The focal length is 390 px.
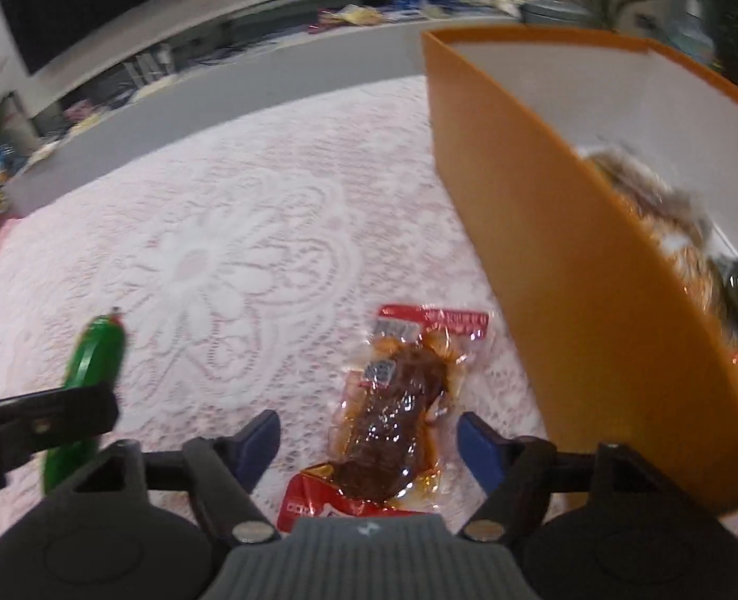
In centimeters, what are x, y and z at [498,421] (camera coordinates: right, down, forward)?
(5.7, 5.3, 16.3)

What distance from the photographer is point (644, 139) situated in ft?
0.93

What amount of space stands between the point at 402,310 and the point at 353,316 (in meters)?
0.03

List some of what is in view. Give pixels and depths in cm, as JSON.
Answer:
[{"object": "packet", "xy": [397, 407], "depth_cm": 15.1}, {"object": "box", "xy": [576, 285], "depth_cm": 11.3}]

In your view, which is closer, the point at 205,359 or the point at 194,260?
the point at 205,359

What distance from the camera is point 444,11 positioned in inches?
45.86

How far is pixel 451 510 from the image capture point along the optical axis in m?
0.13

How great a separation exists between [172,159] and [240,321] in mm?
311

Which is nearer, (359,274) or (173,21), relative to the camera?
(359,274)

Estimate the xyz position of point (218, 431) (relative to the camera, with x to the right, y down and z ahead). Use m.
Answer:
(-0.076, 0.065, 0.183)

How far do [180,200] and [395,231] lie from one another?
223 millimetres

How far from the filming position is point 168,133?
135.7cm

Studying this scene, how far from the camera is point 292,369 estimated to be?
19.9 centimetres

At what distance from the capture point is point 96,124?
1241 millimetres

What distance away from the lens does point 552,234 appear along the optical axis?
0.404 ft

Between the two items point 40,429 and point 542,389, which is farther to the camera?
point 542,389

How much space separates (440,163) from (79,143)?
5.734 feet

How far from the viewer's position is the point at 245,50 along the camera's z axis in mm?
1293
